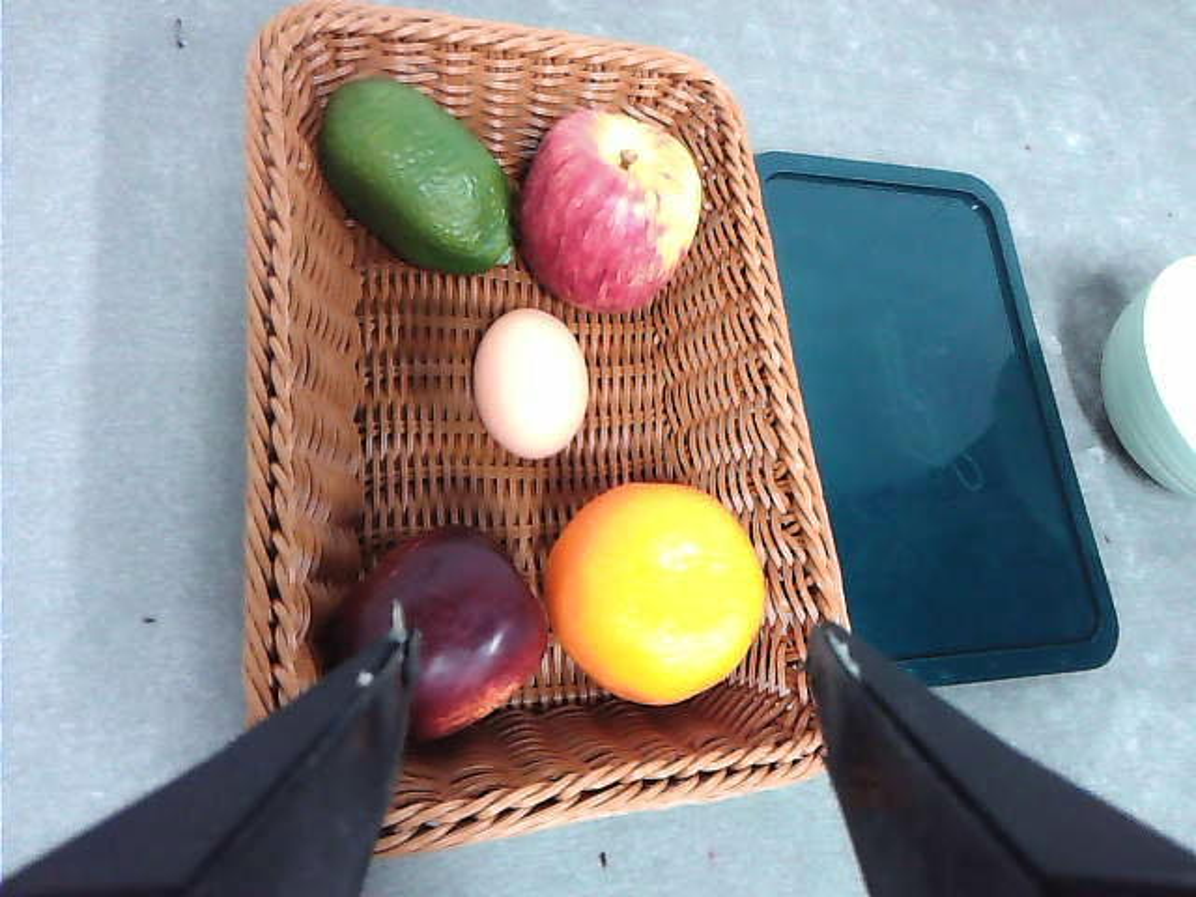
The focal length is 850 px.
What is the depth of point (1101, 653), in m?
0.41
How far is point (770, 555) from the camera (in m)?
0.32
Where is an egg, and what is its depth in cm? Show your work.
Position in the image: (529, 363)
Edge pixels: (530, 309), (530, 458)
Size in pixels = 458 - 309 = 149 px
True size: about 5.8 cm
Depth = focal length * true size / size in pixels = 850 * 5.8 / 149 = 33.1 cm
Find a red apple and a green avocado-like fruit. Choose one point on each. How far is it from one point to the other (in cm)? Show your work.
Red apple: pixel (612, 187), depth: about 31.2 cm
Green avocado-like fruit: pixel (404, 167), depth: about 31.1 cm
Gap in the image plane: about 7.6 cm
Depth gap = 31.2 - 31.1 = 0.1 cm
Total distance = sqrt(gap in the image plane^2 + depth gap^2) = sqrt(7.6^2 + 0.1^2) = 7.6 cm
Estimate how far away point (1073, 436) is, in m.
0.45
